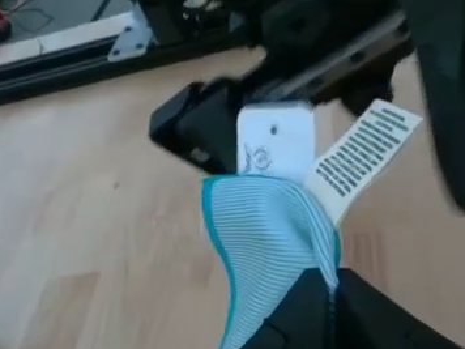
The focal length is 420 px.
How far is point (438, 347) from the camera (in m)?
0.065
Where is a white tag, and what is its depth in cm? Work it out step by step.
Pixel: (277, 126)
Edges: (237, 142), (314, 142)
Span in pixels = 314 - 237 = 77 px
Physical span ≈ 2.7 cm
Distance from the camera = focal length × physical span / span in pixels = 420 × 2.7 / 77 = 14.7 cm
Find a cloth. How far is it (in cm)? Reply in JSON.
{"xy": [274, 237], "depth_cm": 12.8}
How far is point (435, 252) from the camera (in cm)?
26.5
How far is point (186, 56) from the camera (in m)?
0.498
